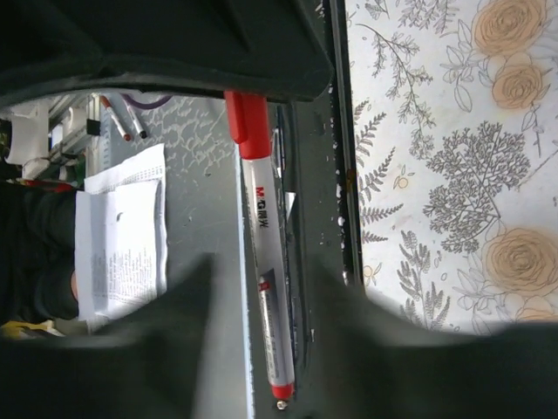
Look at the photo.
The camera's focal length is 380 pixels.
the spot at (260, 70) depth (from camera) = 0.110 m
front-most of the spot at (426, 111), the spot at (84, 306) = the spot at (426, 111)
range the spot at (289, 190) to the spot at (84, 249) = 0.451 m
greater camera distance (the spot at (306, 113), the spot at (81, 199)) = the spot at (81, 199)
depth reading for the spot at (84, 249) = 0.633 m
